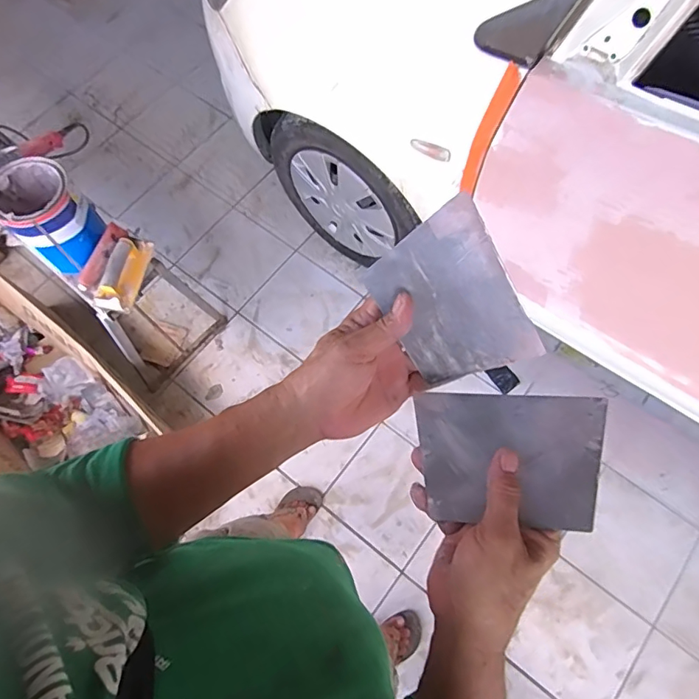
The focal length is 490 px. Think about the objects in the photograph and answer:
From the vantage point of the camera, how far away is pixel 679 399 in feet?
3.811

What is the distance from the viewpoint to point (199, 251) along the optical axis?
1773 millimetres

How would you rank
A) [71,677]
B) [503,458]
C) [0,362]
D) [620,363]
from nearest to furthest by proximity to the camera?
[71,677] → [503,458] → [620,363] → [0,362]

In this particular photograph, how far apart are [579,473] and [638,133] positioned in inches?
24.79

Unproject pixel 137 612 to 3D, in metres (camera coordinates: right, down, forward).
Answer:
(-0.117, 0.145, 0.271)

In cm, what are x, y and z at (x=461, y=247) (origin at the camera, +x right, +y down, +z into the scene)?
(8.2, -7.4, 35.8)

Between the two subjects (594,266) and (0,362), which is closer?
(594,266)

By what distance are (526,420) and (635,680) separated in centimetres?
131.1

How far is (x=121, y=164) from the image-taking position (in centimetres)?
194.1

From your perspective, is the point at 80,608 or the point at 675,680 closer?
the point at 80,608

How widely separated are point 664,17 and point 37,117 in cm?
232.5

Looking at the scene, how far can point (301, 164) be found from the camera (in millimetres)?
1434

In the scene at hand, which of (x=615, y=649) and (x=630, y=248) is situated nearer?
(x=630, y=248)

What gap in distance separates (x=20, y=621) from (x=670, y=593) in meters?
1.577

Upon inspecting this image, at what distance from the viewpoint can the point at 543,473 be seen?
1.159 feet

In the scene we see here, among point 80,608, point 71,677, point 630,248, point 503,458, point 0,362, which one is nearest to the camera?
point 71,677

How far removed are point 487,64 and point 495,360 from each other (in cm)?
65.8

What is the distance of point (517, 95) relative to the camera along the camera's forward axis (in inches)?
32.11

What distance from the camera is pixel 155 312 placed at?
168.0 centimetres

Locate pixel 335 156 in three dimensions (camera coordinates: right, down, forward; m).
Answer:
(-0.036, -0.503, 1.294)

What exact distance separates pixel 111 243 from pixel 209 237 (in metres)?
0.643

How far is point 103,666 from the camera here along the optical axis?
22.4 cm

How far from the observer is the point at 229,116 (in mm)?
2011
